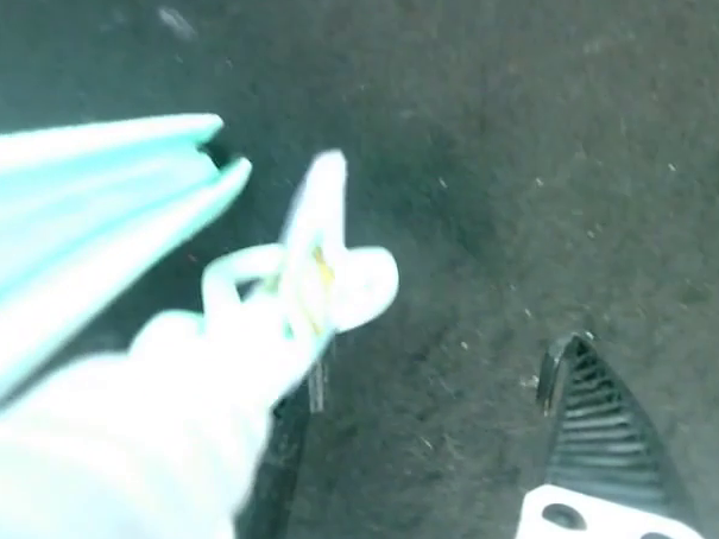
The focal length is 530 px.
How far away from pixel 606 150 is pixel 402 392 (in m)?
0.091

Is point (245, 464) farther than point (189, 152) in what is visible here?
No

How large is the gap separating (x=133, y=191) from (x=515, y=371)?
0.397 feet

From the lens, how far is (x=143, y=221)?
151 millimetres

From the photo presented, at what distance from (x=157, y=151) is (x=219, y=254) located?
0.111ft

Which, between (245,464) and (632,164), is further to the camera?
(632,164)

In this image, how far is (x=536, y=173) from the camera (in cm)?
15.0

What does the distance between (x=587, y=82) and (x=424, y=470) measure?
0.123 m

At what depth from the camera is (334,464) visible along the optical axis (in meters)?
0.169

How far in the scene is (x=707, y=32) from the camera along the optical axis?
0.463 ft

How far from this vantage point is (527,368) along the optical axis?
0.524 feet

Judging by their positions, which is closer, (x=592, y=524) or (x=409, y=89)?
(x=592, y=524)

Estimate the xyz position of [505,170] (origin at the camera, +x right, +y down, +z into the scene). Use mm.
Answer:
(41, -28, 151)

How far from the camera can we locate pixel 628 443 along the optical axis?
3.61 inches

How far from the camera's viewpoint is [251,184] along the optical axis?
0.158 metres

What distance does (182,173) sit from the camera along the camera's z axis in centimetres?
15.4

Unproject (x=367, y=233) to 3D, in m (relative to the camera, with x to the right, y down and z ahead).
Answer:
(0.002, -0.011, 0.157)

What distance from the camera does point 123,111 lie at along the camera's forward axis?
0.158m

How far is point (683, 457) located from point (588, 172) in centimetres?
9.0

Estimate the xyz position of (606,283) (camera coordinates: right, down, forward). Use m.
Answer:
(0.071, 0.004, 0.153)

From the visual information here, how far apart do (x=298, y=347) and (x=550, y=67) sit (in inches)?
3.98
